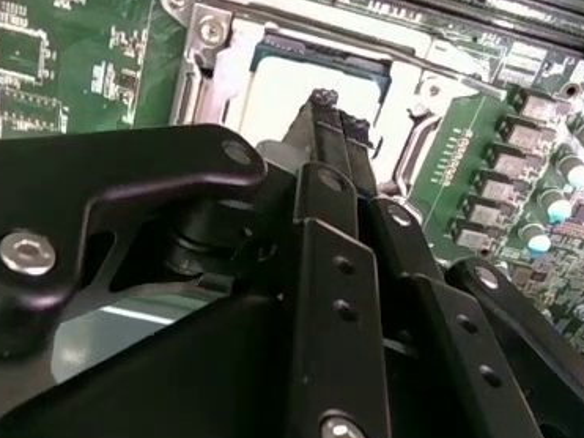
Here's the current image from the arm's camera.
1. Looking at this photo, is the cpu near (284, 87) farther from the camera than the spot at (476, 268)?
Yes
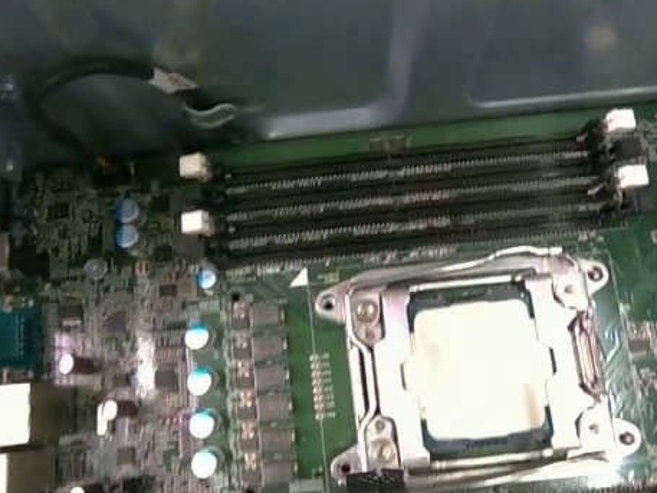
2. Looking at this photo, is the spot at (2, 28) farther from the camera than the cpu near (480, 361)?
No
